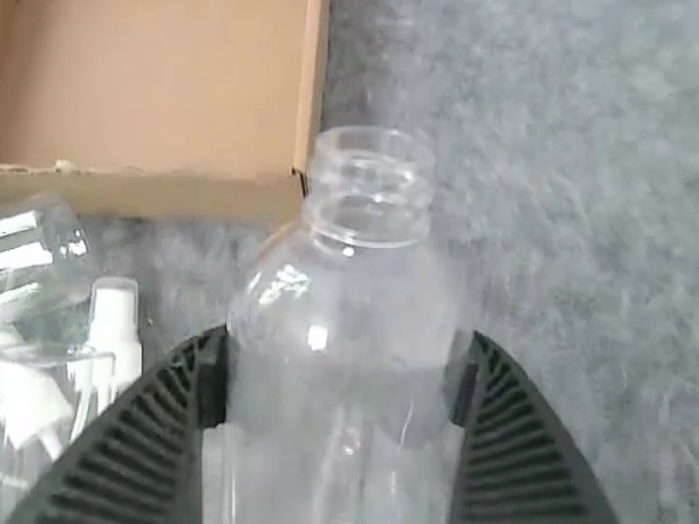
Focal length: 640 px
Q: Give me the depth of the spot at pixel column 36, row 357. In centimeters, please. Just the number.
A: 23.9
Q: Estimate how far from the lens the box near column 312, row 46 is. In centimeters, please. Just the number.
A: 23.5
Q: Ranking the spot at pixel column 560, row 147 and the spot at pixel column 689, row 473 by distance from the camera, which comes out farther?
A: spot at pixel column 560, row 147
Q: The spot at pixel column 304, row 448: less than 20 cm from camera? Return a boolean.
A: True
Q: Tell me the distance from the camera to the spot at pixel column 460, row 81. In centimeters, please. Just the number.
A: 29.0
